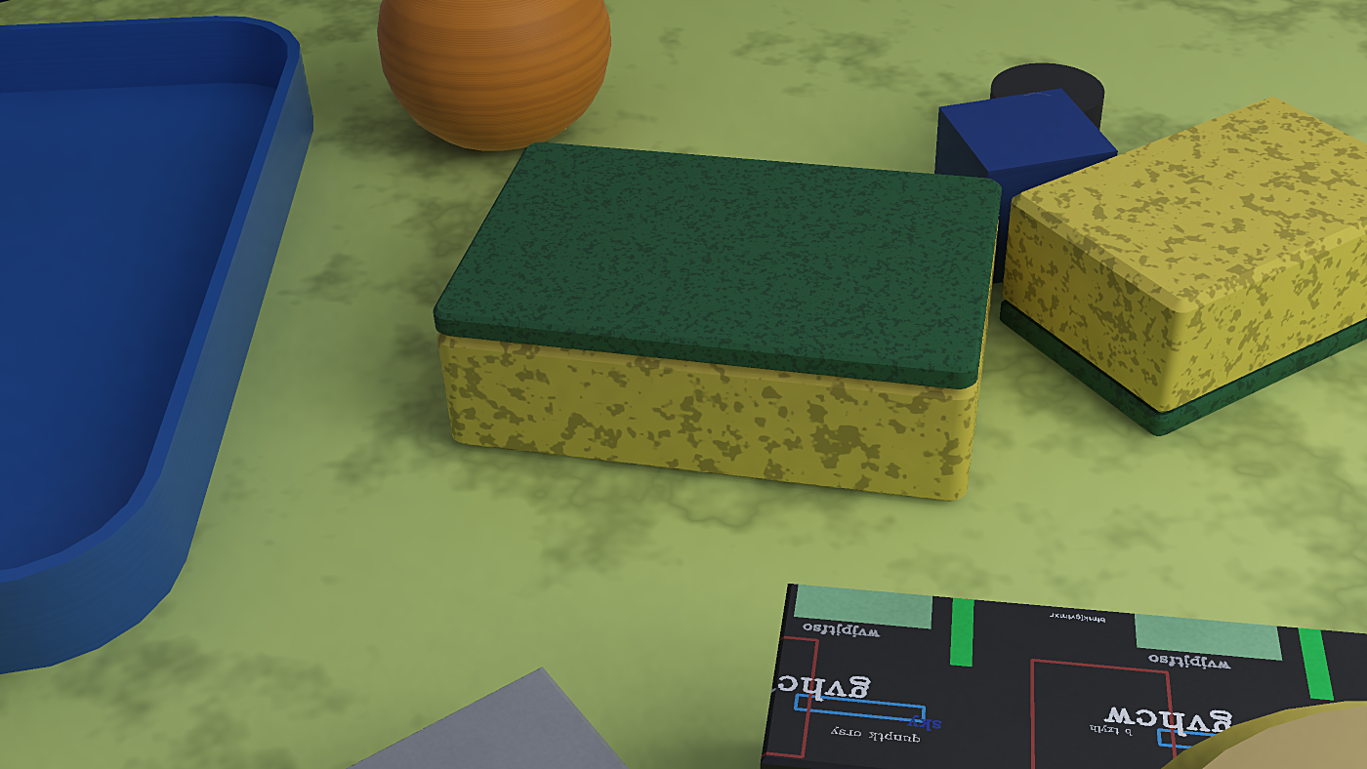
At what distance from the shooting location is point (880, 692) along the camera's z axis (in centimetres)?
25.8

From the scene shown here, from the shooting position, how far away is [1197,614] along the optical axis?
0.325m

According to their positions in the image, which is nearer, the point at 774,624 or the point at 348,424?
the point at 774,624

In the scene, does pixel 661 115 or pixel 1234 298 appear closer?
pixel 1234 298

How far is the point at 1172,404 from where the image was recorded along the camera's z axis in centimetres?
36.2

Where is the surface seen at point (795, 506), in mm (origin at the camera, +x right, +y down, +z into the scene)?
(24, 26, 354)

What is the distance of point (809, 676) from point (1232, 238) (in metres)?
0.163

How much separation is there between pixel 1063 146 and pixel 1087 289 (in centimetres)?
5.0

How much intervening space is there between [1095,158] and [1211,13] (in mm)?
161

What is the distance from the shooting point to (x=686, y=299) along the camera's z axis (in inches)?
13.83

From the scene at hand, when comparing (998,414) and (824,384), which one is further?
(998,414)

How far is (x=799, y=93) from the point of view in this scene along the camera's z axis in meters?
0.498

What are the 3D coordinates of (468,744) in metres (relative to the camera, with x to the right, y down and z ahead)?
(-0.035, 0.059, 0.271)

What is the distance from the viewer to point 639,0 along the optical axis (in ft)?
1.813

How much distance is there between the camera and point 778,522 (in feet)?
1.149

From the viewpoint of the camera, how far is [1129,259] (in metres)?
0.359

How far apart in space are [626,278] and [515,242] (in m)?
0.030
